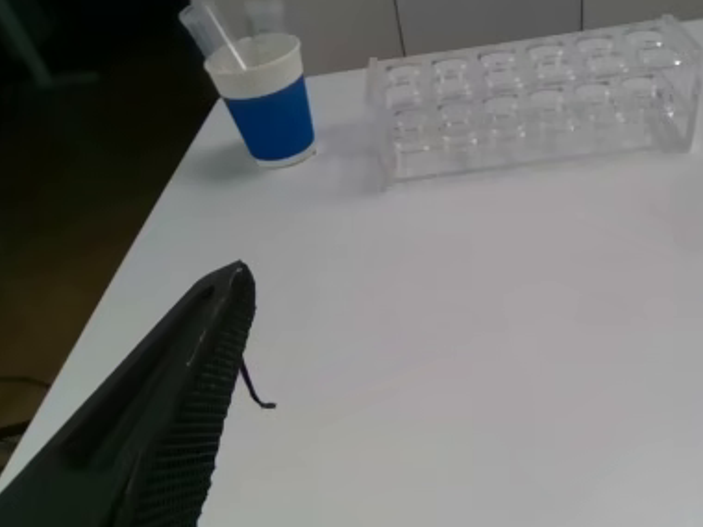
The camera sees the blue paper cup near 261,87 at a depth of 0.47 metres.
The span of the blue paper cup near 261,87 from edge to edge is 0.06 metres.
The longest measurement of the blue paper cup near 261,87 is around 0.10 metres.
